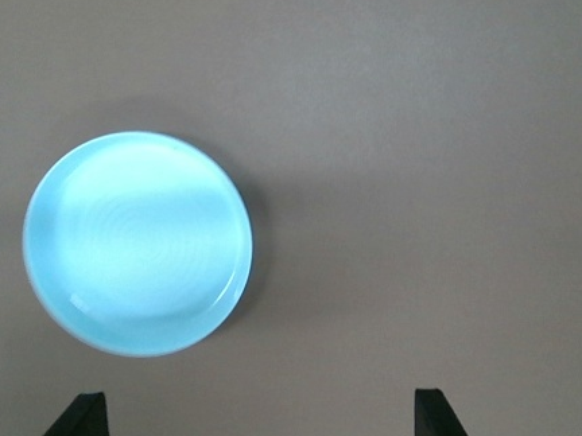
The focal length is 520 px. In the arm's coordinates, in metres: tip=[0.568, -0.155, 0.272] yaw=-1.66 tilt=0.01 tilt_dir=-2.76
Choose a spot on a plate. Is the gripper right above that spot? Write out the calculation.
Plate: pixel (138, 238)
Where the gripper would land: (277, 239)
Error right in the image ~ -0.117 m
Error up in the image ~ 0.003 m
Image right, in the arm's axes = (cos(yaw), sin(yaw)) = (cos(-1.66), sin(-1.66)) = (-0.089, -0.996)
Image up, in the arm's axes = (-sin(yaw), cos(yaw)) = (0.996, -0.089)
Move = error right * image right + error up * image up = -0.117 * (-0.089, -0.996) + 0.003 * (0.996, -0.089) = (0.013, 0.116) m
Target = tip + move = (0.568, -0.155) + (0.013, 0.116) = (0.581, -0.039) m
Length of the move = sqrt(0.013**2 + 0.116**2) = 0.117 m
Lined up (within 0.02 m)? 0.117 >= 0.02, so no
